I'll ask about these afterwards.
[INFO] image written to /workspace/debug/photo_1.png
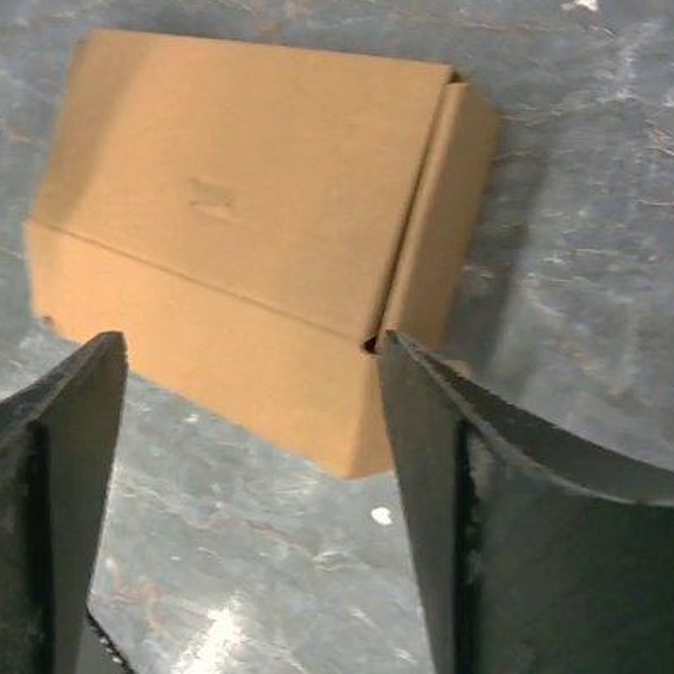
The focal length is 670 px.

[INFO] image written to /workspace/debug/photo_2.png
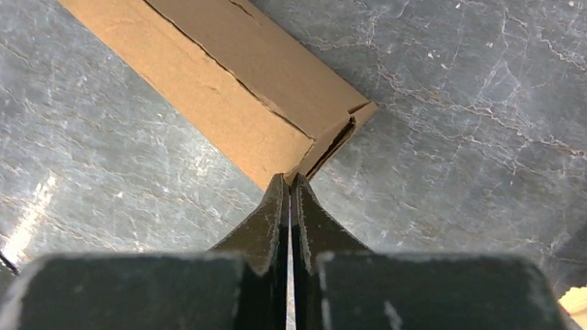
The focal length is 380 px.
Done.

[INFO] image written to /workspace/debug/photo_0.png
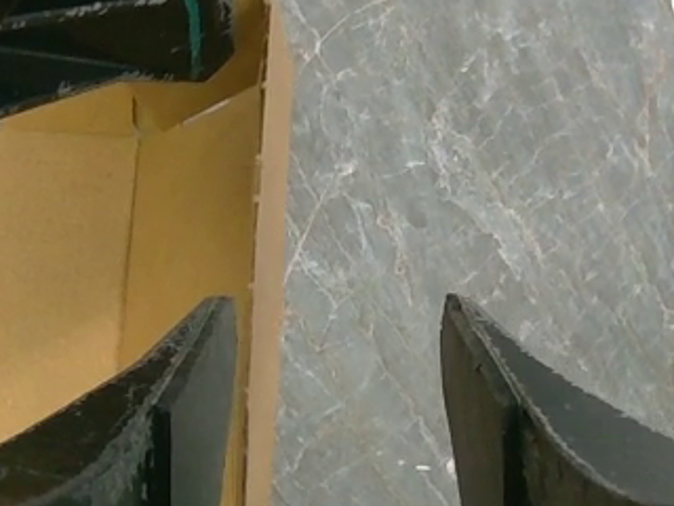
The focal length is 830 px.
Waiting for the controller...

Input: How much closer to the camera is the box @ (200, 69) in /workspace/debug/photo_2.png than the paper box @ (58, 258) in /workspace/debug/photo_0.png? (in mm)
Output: 129mm.
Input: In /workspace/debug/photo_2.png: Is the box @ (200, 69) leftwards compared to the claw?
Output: Yes.
